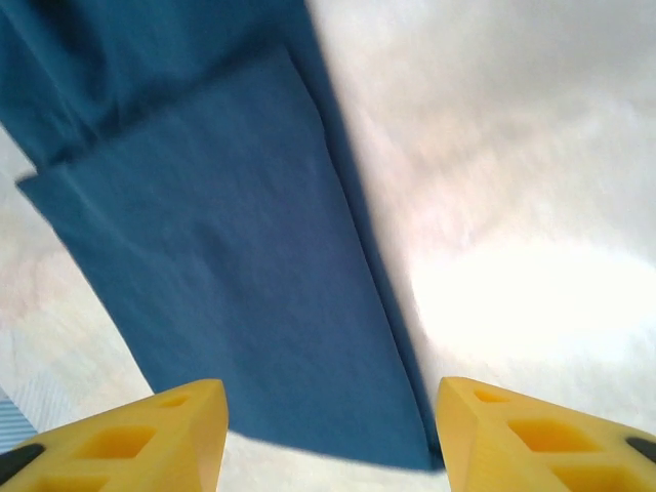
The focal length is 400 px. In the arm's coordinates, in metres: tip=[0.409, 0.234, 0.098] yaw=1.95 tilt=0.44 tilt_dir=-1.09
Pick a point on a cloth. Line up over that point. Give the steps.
Cloth: at (190, 185)
Going straight down, the gripper lands at: (419, 241)
Gap right in the picture: about -0.101 m
Gap up in the picture: about 0.013 m
Picture right, in the arm's axes = (cos(yaw), sin(yaw)) = (cos(1.95), sin(1.95)) = (-0.370, 0.929)
Picture up, in the arm's axes = (-sin(yaw), cos(yaw)) = (-0.929, -0.370)
Move = gap right * picture right + gap up * picture up = -0.101 * (-0.370, 0.929) + 0.013 * (-0.929, -0.370) = (0.025, -0.099) m
Target = tip + move = (0.409, 0.234) + (0.025, -0.099) = (0.434, 0.135) m
Length of the move = sqrt(0.025^2 + (-0.099)^2) = 0.102 m
Already lined up (within 0.02 m)? 0.102 >= 0.02, so no
